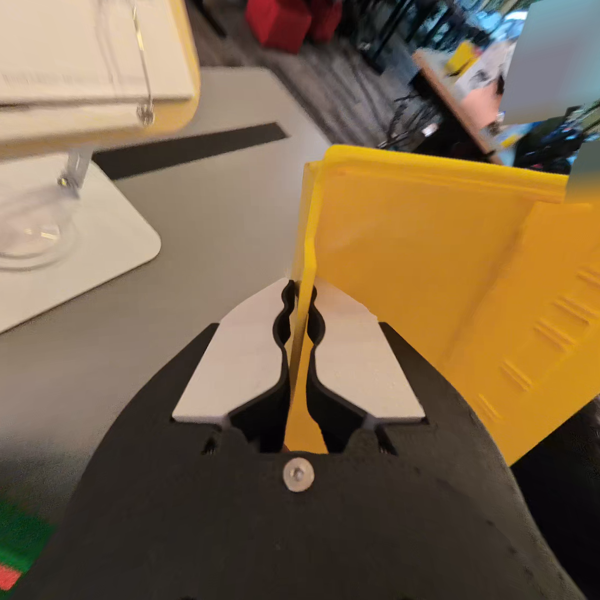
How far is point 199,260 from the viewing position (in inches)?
14.12

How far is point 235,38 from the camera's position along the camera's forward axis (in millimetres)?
1863

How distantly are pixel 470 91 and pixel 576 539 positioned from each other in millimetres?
1895

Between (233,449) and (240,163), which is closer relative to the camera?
(233,449)

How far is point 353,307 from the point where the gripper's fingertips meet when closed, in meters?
0.048

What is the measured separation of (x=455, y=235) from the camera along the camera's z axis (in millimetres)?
180

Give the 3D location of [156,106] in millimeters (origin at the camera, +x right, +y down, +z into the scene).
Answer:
(-121, -162, 211)

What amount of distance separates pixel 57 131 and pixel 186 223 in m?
0.213

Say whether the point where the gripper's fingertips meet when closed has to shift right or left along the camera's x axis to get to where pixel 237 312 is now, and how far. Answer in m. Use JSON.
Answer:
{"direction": "left", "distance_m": 0.025}

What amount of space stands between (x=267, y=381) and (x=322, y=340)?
2.4cm

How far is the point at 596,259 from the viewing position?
156 millimetres

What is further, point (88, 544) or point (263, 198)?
point (263, 198)

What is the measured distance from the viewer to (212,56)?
1.650 meters

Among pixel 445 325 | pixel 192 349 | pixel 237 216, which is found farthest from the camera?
pixel 237 216

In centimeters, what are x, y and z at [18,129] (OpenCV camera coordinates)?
(-16.1, -9.8, 14.4)

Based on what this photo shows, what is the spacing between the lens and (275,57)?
2.062 m

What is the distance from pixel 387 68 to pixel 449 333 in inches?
186.04

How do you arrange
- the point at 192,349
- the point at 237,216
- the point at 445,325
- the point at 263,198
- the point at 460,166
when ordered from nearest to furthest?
the point at 192,349 → the point at 460,166 → the point at 445,325 → the point at 237,216 → the point at 263,198

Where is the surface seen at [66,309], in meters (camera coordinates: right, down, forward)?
(-0.245, 0.010, 0.264)

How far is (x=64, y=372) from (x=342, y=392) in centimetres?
30.3

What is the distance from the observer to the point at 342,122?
88.17 inches

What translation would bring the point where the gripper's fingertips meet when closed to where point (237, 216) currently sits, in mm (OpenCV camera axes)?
(-104, -129, 277)

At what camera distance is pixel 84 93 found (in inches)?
6.77

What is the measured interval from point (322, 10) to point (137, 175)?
130.68 inches

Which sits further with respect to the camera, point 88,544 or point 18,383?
point 18,383

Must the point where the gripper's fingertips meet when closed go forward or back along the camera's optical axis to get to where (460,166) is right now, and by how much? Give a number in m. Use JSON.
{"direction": "back", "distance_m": 0.038}

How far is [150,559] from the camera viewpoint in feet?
0.129
